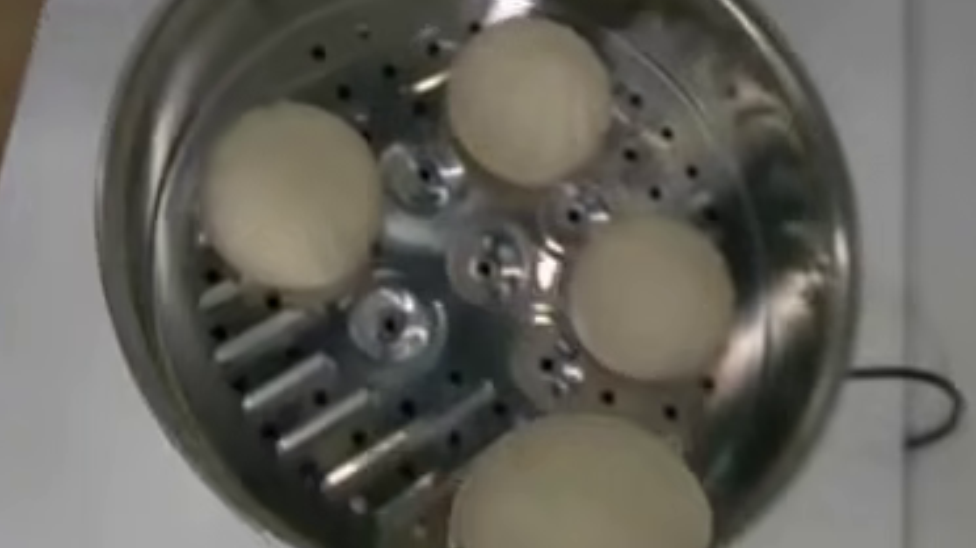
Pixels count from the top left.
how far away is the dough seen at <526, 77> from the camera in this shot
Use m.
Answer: It's 0.369 m away.
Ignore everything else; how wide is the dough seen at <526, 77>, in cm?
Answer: 7.2 cm wide.
